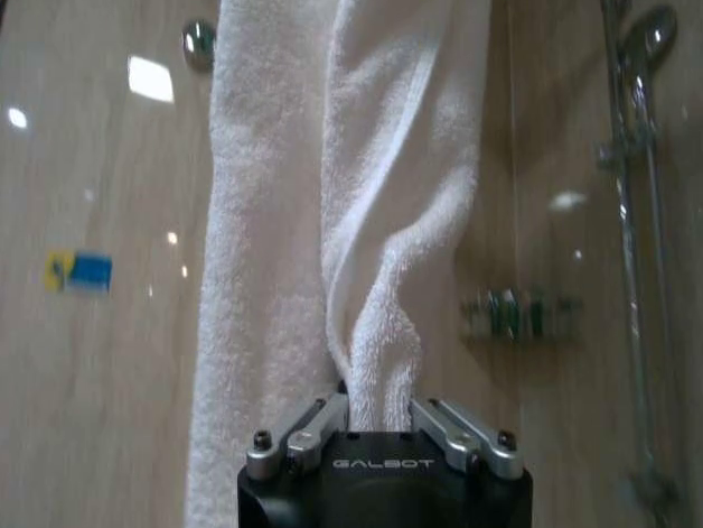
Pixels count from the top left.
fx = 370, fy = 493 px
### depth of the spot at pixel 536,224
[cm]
Close to 106.2 cm.

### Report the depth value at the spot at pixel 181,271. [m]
Around 0.820 m.

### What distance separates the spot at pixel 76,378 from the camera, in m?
The depth is 0.734 m.

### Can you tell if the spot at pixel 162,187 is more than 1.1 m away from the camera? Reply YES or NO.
NO

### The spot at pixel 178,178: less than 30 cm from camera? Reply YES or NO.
NO

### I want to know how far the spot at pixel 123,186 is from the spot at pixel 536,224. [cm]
approx 107.6 cm

